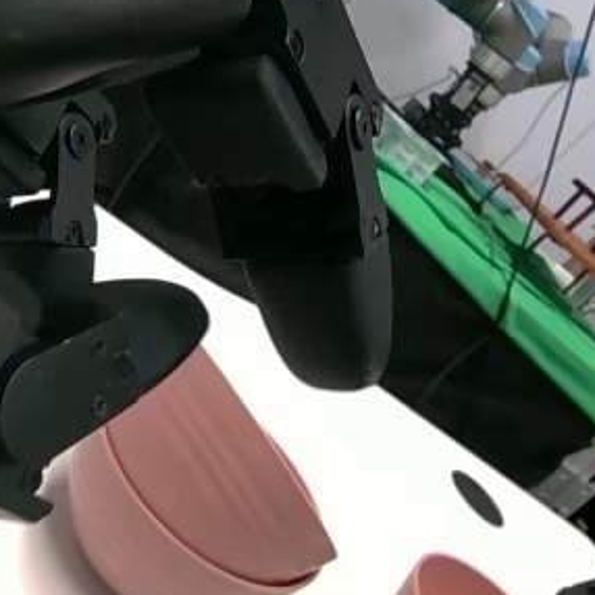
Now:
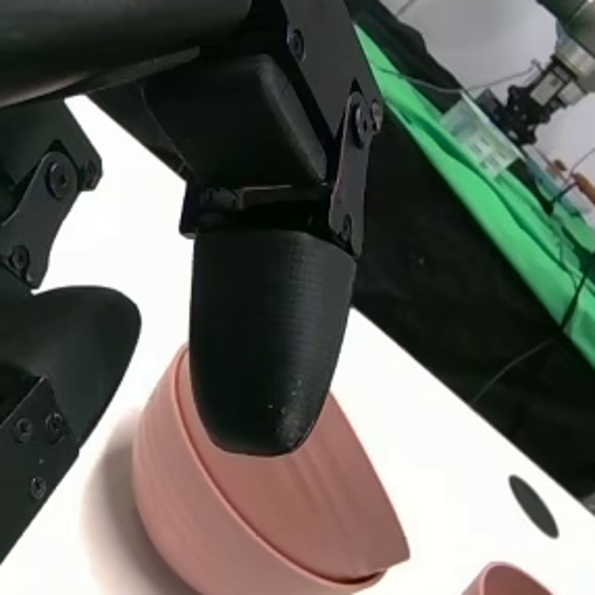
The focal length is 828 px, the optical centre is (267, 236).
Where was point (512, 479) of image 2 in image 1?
[456, 474]
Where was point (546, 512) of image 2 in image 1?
[490, 503]
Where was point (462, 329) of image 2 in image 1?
[402, 334]
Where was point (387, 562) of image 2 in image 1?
[317, 562]
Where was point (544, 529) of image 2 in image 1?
[488, 519]
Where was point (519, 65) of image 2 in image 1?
[437, 73]
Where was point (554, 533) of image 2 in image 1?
[499, 522]
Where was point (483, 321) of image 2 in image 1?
[422, 324]
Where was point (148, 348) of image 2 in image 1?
hidden
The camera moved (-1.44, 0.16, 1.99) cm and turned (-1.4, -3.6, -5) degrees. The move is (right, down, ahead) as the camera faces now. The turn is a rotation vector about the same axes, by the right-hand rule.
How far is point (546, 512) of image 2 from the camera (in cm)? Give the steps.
In image 1: (490, 503)
Lens distortion: small
Without the rotation = (490, 503) rotated by (1.4, 3.6, 5) degrees = (521, 506)
Disparity in x = 521 - 546 = -25 px
Pixels from centre = 521 - 267 = 254 px
Depth = (focal length * move right - pixels from centre * move ahead) / disparity = (828 * (-1.44) - 254 * 1.99) / (-25) = (-1192.32 - 505.46) / (-25) = -1697.78 / (-25) = 67.9 cm
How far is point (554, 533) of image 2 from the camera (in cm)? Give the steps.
In image 1: (499, 522)
Lens distortion: small
Without the rotation = (499, 522) rotated by (1.4, 3.6, 5) degrees = (528, 526)
Disparity in x = 528 - 554 = -26 px
Pixels from centre = 528 - 267 = 261 px
Depth = (focal length * move right - pixels from centre * move ahead) / disparity = (828 * (-1.44) - 261 * 1.99) / (-26) = (-1192.32 - 519.39) / (-26) = -1711.71 / (-26) = 65.8 cm
